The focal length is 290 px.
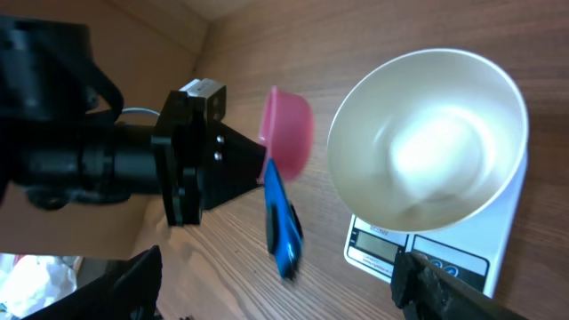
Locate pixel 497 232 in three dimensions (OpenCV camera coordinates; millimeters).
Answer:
(192, 65, 254)

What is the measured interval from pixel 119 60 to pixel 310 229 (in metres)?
0.68

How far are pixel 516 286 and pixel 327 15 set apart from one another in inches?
18.83

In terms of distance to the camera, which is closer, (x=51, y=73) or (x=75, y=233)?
(x=51, y=73)

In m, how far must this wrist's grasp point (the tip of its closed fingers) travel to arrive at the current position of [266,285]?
0.40

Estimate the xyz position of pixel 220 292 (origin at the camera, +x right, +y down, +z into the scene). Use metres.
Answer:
(-0.113, 0.248, 0.533)

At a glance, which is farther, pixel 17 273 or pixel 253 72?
pixel 17 273

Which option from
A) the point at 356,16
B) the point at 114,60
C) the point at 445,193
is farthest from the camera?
the point at 114,60

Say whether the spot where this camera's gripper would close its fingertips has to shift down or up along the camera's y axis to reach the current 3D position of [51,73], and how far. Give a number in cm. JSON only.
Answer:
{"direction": "up", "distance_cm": 8.9}

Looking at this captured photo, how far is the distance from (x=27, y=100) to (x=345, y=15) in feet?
1.51

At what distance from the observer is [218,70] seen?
0.77m

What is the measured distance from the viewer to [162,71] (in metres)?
0.83

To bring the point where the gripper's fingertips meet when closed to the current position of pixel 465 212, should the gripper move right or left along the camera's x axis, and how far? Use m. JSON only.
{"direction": "right", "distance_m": 0.151}

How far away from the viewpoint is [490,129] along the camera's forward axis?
0.25m

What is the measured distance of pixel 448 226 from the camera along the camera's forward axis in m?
0.21

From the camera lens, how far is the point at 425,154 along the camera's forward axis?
299mm

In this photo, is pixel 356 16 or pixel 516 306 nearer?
pixel 516 306

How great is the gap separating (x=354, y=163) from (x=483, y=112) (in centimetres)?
12.8

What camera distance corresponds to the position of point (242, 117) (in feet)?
2.08

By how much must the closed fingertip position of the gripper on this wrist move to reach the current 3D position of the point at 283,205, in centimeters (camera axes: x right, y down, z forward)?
(0.1, -1.0, 5.7)

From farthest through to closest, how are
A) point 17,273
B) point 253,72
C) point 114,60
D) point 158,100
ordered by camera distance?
point 17,273 > point 158,100 > point 114,60 > point 253,72

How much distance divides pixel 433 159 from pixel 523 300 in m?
0.14

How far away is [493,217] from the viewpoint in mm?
258

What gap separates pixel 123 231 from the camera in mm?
850

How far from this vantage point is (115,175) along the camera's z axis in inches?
7.89

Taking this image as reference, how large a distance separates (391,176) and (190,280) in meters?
0.49

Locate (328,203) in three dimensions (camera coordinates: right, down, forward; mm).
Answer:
(68, 63, 416)
